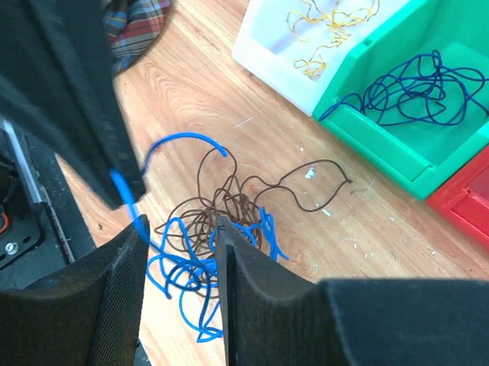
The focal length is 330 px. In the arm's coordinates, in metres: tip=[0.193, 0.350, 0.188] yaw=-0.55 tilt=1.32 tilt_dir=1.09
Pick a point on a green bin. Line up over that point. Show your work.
Green bin: at (467, 28)
Going straight down, the gripper lands at: (183, 224)
Gap right in the image ≈ 0.238 m
Gap up in the image ≈ 0.222 m
Image right, in the arm's axes = (cos(yaw), sin(yaw)) = (cos(-0.55), sin(-0.55)) = (0.853, -0.523)
Image up, in the arm's axes = (-sin(yaw), cos(yaw)) = (0.523, 0.853)
Move = gap right × image right + gap up × image up = 0.238 × (0.853, -0.523) + 0.222 × (0.523, 0.853) = (0.319, 0.065) m
New position = tip + move = (0.193, 0.350) + (0.319, 0.065) = (0.512, 0.415) m
Distance to move = √(0.319² + 0.065²) = 0.326 m
Lined up before the move (within 0.02 m)? 0.326 ≥ 0.02, so no
